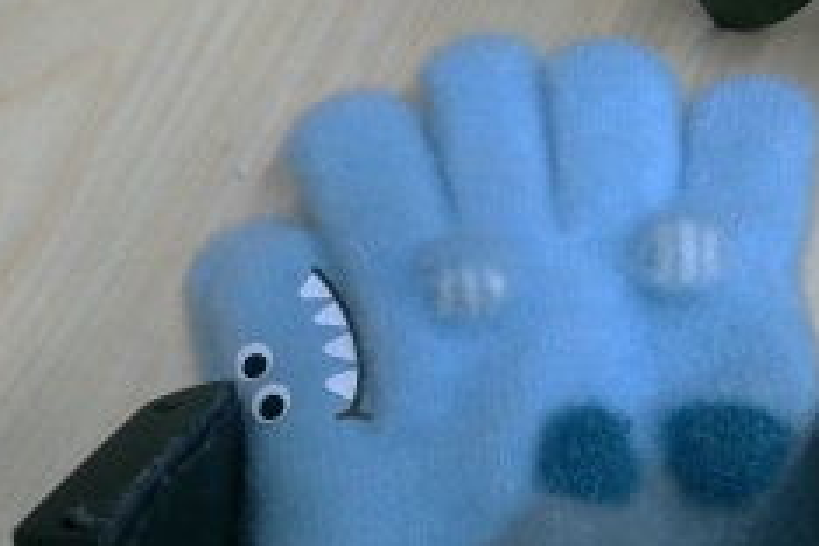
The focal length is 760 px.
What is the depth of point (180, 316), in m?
0.116
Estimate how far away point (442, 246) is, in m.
0.088
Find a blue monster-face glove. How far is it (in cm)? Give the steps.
Location: (516, 351)
Edges: (249, 445), (818, 408)
Apparent span = √((818 − 249)² + (445 − 408)²) = 570 px
True span ≈ 6.3 cm
Distance from the camera = focal length × true span / apparent span = 760 × 6.3 / 570 = 8.4 cm
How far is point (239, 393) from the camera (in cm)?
8.8
